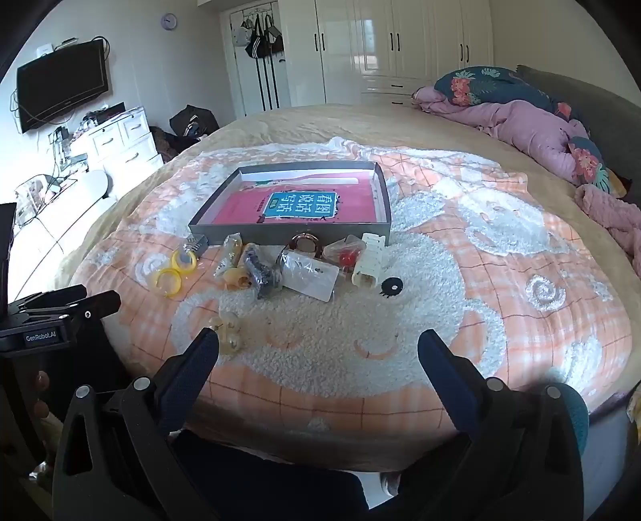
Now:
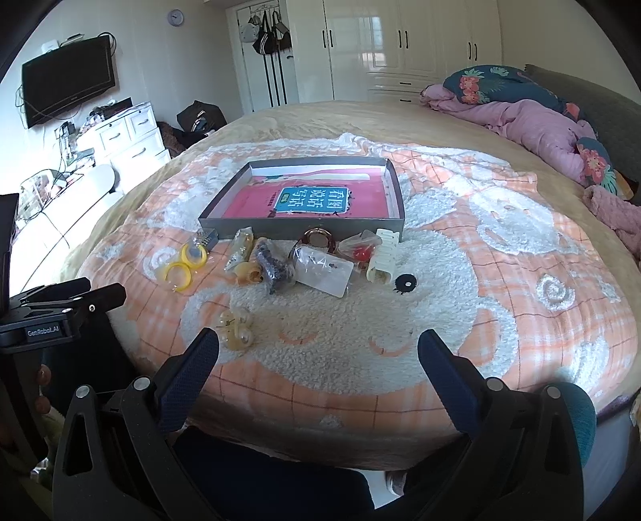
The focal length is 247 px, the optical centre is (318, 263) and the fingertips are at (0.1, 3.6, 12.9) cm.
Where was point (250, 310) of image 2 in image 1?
[238, 315]
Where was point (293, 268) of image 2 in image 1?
[280, 273]
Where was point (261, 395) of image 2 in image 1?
[250, 398]
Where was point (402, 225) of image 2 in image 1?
[389, 229]
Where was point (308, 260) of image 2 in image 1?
[294, 265]
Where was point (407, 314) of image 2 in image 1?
[393, 317]
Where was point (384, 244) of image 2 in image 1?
[369, 248]
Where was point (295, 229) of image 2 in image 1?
[283, 234]
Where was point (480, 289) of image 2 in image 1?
[467, 292]
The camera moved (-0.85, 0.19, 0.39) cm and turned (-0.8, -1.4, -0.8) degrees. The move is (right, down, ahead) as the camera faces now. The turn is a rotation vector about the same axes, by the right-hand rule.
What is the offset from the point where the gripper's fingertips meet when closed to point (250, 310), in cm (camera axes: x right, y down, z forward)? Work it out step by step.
In image 1: (238, 315)
Lens distortion: small
Corrected for the turn = (238, 315) rotated by (0.8, 1.4, 0.8) degrees = (244, 310)
Parallax in x = 244 − 250 = -6 px, too small to triangulate
Estimated depth ≈ 25.8 cm
Right of the camera ≈ -7.4 cm
Down from the camera ≈ 5.1 cm
Offset = (right, down, depth) − fingertips = (-7.4, 5.1, 25.8) − (0.1, 3.6, 12.9) = (-7.5, 1.5, 12.9) cm
Between the fingers? no
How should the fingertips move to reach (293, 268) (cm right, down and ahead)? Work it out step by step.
In image 1: (280, 273)
Lens distortion: small
Corrected for the turn = (280, 273) rotated by (0.8, 1.4, 0.8) degrees = (286, 269)
Parallax in x = 286 − 293 = -7 px, too small to triangulate
Estimated depth ≈ 27.0 cm
Right of the camera = (x − centre x) × depth ÷ focal length = (293 − 318) × 27.0 ÷ 247 = -2.7 cm
Down from the camera = (y − centre y) × depth ÷ focal length = (268 − 263) × 27.0 ÷ 247 = 0.5 cm
Offset = (right, down, depth) − fingertips = (-2.7, 0.5, 27.0) − (0.1, 3.6, 12.9) = (-2.8, -3.1, 14.1) cm
Between the fingers? no
